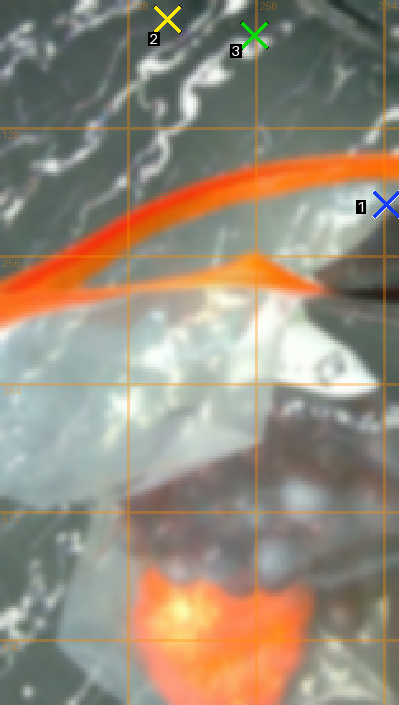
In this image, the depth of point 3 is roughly 38.2 cm.
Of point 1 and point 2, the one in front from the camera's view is point 1.
